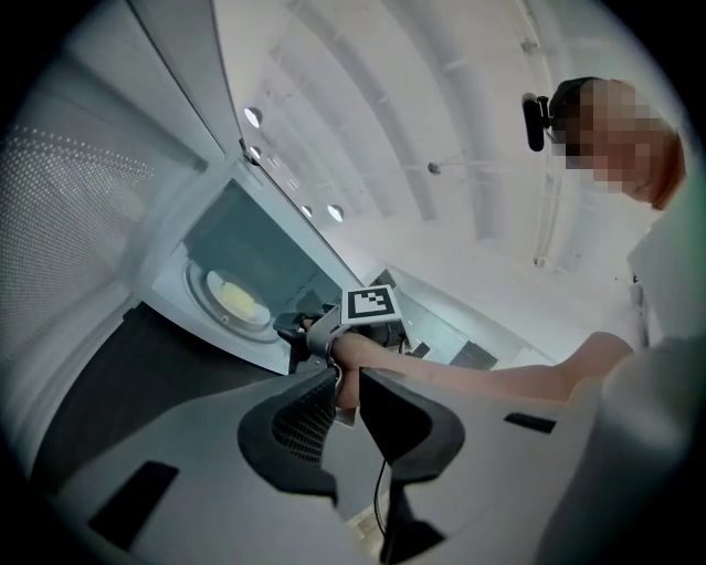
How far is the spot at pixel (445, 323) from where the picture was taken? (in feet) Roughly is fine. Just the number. 14
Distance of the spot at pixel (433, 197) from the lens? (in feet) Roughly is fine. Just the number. 10
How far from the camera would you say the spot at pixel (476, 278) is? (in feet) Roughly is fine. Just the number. 8
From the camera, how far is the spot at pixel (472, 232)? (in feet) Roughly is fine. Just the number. 10
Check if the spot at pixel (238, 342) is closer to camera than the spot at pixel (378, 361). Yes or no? no
